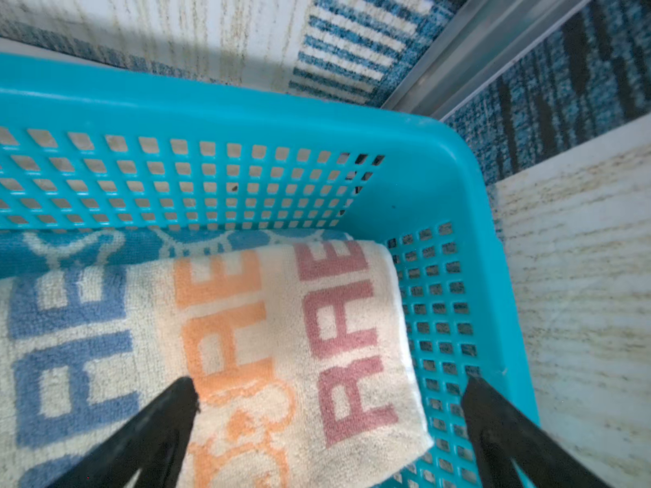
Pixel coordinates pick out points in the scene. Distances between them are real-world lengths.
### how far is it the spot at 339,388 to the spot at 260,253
Best guess: 8 centimeters.

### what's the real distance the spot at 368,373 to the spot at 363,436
Roughly 3 centimeters in a straight line.

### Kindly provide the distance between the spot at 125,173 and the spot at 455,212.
Roughly 16 centimeters in a straight line.

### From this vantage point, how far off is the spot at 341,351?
Somewhere near 16 centimeters.

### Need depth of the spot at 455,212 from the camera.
15 centimeters, roughly.

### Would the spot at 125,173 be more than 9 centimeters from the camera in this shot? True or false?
True

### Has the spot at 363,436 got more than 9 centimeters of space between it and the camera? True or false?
True

